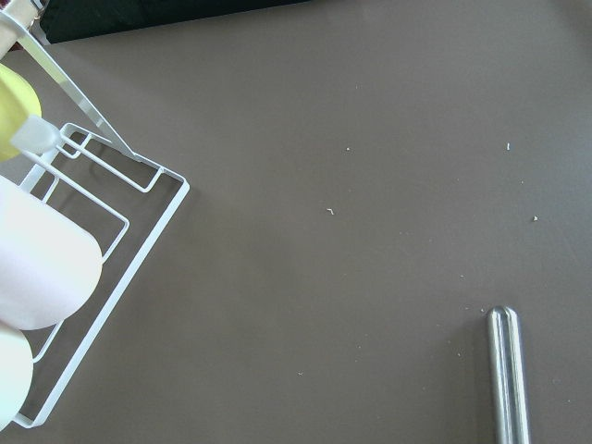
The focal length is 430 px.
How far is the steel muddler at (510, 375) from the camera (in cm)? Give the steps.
Physical size: about 2.4 cm
Endpoints: (491, 377), (524, 374)
Size in the image = sqrt((524 - 491)^2 + (377 - 374)^2) = 33 px
Distance from the camera = focal length * physical size / size in the image = 430 * 2.4 / 33 = 31.3 cm
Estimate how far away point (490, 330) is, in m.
0.339
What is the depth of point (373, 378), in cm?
33.6
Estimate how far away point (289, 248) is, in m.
0.369
